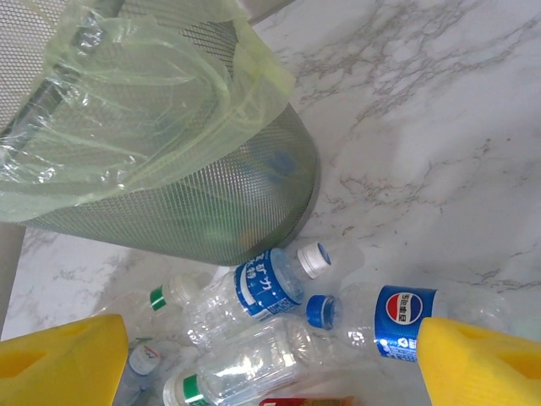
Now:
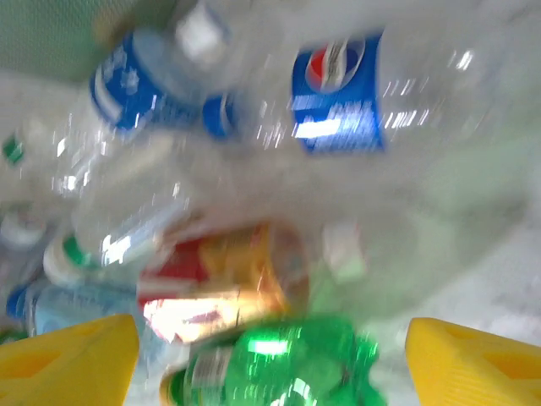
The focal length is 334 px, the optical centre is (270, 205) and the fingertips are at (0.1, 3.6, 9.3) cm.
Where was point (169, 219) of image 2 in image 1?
[278, 381]
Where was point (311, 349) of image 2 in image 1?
out of view
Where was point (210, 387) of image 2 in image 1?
out of view
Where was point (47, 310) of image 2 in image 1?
out of view
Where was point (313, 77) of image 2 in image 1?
[390, 311]
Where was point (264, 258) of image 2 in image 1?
out of view
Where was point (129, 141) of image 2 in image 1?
[253, 320]
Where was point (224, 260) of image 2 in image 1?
out of view
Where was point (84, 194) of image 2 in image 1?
[210, 347]
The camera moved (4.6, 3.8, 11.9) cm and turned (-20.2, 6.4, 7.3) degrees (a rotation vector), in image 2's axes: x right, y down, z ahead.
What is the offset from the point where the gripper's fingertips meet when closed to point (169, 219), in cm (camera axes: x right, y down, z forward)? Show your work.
Match in image 1: (278, 381)
Lens distortion: small
Without the rotation = (278, 381) rotated by (20.2, -6.4, -7.3) degrees = (254, 250)
Parallax in x = 254 - 169 = 85 px
Pixels from centre = 254 - 270 = -16 px
Depth = (focal length · move right - pixels from centre · move ahead) / parallax = (334 · 4.6 - (-16) · 11.9) / 85 = (1536.4 - (-190.4)) / 85 = 1726.8 / 85 = 20.3 cm
Right of the camera = (x - centre x) · depth / focal length = (169 - 270) · 20.3 / 334 = -6.1 cm
Down from the camera = (y - centre y) · depth / focal length = (219 - 205) · 20.3 / 334 = 0.9 cm
From the fingertips = (right, down, depth) - fingertips = (-6.1, 0.9, 20.3) - (0.1, 3.6, 9.3) = (-6.2, -2.7, 11.0) cm
Between the fingers? no
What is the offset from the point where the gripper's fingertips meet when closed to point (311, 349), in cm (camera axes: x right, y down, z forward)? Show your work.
Match in image 1: out of view, so can't triangulate
Estimated depth ≈ 16.3 cm
Right of the camera = (x - centre x) · depth / focal length = (311 - 270) · 16.3 / 334 = 2.0 cm
Down from the camera = (y - centre y) · depth / focal length = (349 - 205) · 16.3 / 334 = 7.0 cm
From the fingertips = (right, down, depth) - fingertips = (2.0, 7.0, 16.3) - (0.1, 3.6, 9.3) = (1.9, 3.4, 7.0) cm
Between the fingers? no
